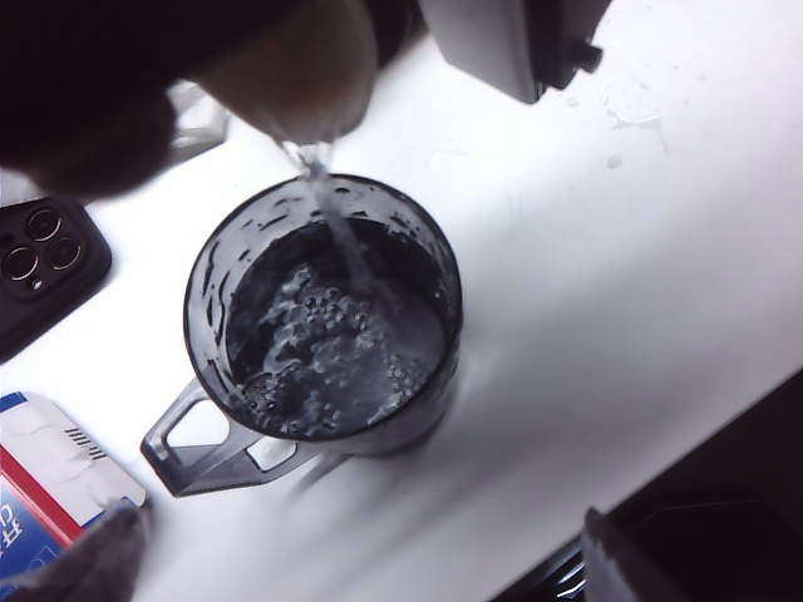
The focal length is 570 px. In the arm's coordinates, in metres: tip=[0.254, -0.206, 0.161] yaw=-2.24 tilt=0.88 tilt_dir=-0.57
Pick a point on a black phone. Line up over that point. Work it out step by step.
Black phone: pixel (54, 251)
Where the gripper would land: (426, 528)
Error right in the picture: about -0.170 m
Error up in the picture: about 0.114 m
Picture right, in the arm's axes = (cos(yaw), sin(yaw)) = (cos(-2.24), sin(-2.24)) = (-0.620, -0.784)
Picture up, in the arm's axes = (-sin(yaw), cos(yaw)) = (0.784, -0.620)
Move = error right * picture right + error up * picture up = -0.170 * (-0.620, -0.784) + 0.114 * (0.784, -0.620) = (0.195, 0.063) m
New position = tip + move = (0.254, -0.206) + (0.195, 0.063) = (0.449, -0.143) m
Distance to move = sqrt(0.195^2 + 0.063^2) = 0.205 m
Lined up before the move (within 0.02 m)? 0.205 >= 0.02, so no
